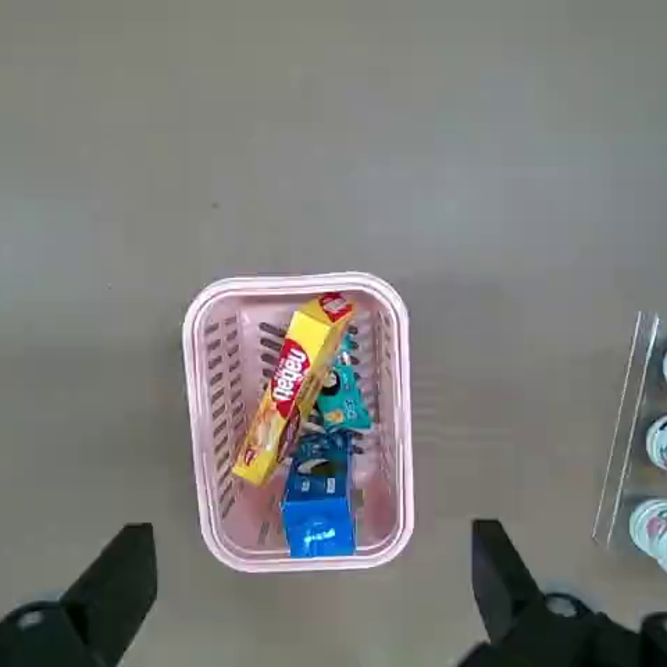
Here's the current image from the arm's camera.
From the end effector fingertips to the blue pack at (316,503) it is 13in.
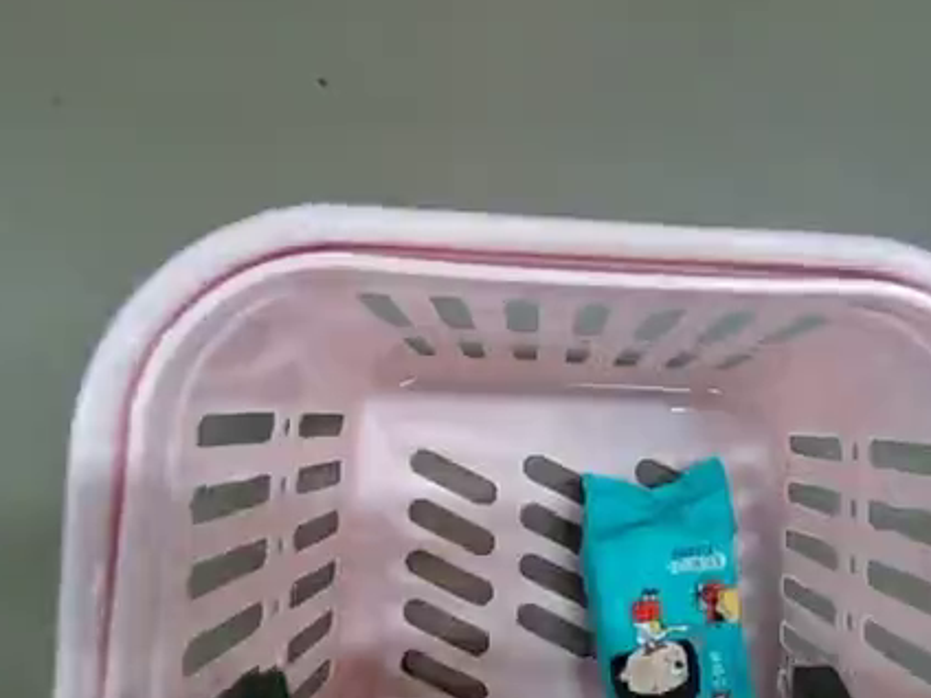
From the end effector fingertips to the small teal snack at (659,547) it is 5in.
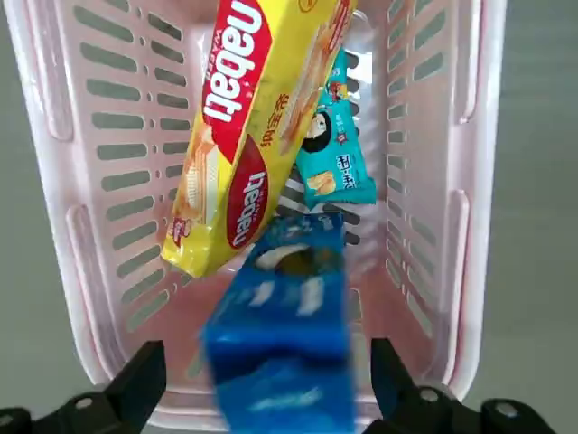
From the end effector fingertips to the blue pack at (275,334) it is 1in.
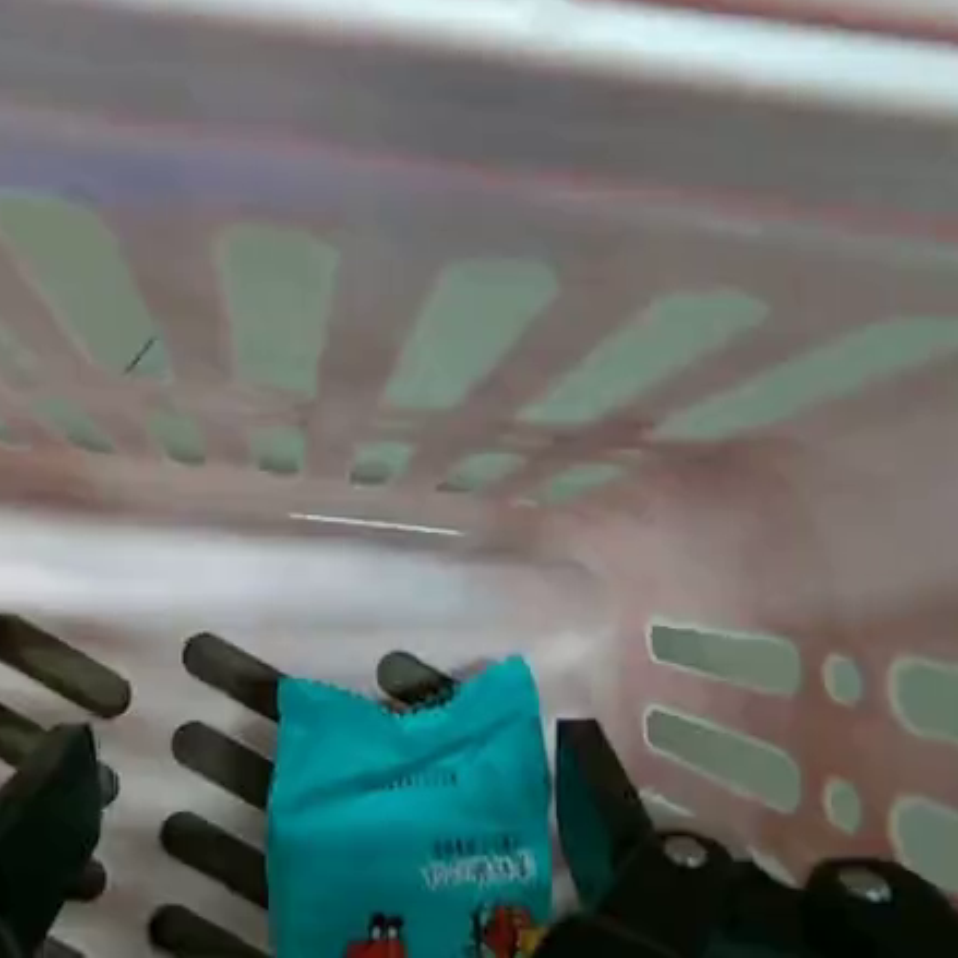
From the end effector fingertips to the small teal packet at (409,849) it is 1in.
